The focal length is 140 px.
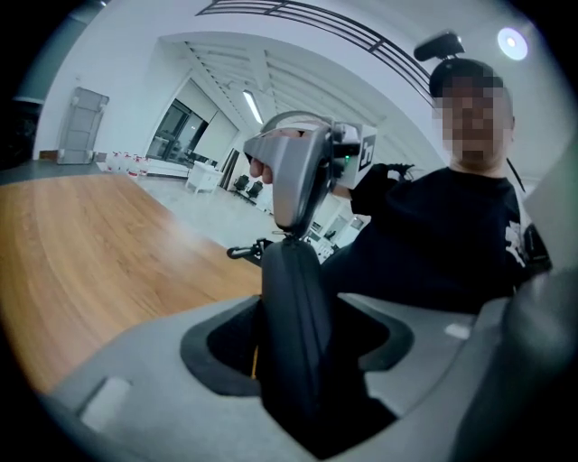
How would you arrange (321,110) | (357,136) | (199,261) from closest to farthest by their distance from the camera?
(357,136) → (199,261) → (321,110)

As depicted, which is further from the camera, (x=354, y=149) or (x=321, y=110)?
(x=321, y=110)

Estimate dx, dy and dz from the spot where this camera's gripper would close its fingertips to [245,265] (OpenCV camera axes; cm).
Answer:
(-21.9, 9.9, 42.4)

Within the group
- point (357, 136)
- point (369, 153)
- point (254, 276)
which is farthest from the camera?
point (254, 276)

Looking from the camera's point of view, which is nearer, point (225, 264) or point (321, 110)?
point (225, 264)

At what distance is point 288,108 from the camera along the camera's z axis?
2.033 metres

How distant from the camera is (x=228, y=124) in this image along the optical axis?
364.3 cm

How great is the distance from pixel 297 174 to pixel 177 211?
2884mm

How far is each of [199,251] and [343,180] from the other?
509mm

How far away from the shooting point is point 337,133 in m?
0.125

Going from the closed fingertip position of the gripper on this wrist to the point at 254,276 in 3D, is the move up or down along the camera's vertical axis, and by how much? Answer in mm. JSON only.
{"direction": "down", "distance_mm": 135}

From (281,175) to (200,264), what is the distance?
0.441m

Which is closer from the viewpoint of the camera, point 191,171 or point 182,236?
point 182,236

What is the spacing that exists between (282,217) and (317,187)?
0.074 meters

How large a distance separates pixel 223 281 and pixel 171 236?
25.5 cm

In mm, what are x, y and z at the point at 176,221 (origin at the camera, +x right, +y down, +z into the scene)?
(-506, -32, 468)

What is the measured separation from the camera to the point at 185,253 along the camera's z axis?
1.241 feet

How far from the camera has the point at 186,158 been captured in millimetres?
3234

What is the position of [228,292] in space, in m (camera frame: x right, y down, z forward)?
(-0.205, 0.195, 0.368)

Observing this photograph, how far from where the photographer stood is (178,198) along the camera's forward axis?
2310 millimetres

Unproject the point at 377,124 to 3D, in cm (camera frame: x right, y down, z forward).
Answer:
(102.6, -132.2, 130.5)

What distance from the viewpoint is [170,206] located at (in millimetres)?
1967

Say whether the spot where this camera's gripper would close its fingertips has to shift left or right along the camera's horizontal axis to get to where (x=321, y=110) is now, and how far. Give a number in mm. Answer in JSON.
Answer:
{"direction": "right", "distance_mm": 380}

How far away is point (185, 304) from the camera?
0.249m

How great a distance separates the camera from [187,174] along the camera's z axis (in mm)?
3205

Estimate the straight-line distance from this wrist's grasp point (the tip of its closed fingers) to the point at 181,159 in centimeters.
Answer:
502.8
